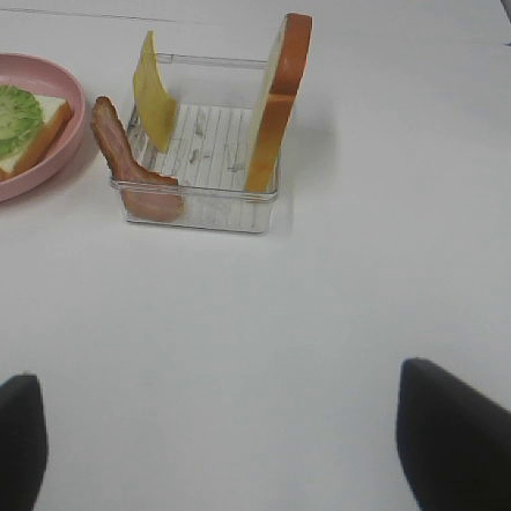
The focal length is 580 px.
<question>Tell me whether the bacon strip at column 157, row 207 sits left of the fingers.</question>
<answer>Yep</answer>
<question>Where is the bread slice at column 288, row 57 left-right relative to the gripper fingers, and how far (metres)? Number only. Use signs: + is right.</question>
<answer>0.059</answer>
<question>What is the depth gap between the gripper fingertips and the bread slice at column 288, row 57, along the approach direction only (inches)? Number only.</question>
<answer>12.7</answer>
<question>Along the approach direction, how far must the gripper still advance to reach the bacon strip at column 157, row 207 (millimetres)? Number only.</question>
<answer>346</answer>
